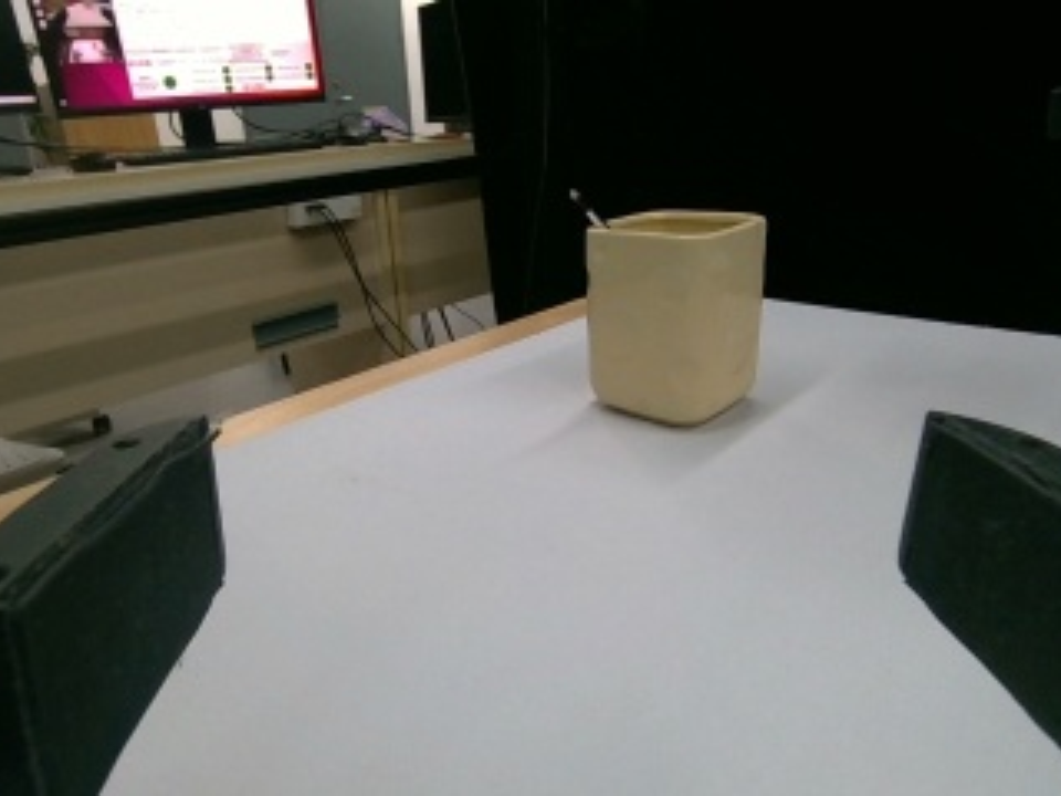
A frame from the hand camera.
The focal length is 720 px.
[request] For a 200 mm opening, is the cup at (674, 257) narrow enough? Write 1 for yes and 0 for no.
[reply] 1
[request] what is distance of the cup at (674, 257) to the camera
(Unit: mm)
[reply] Roughly 371 mm
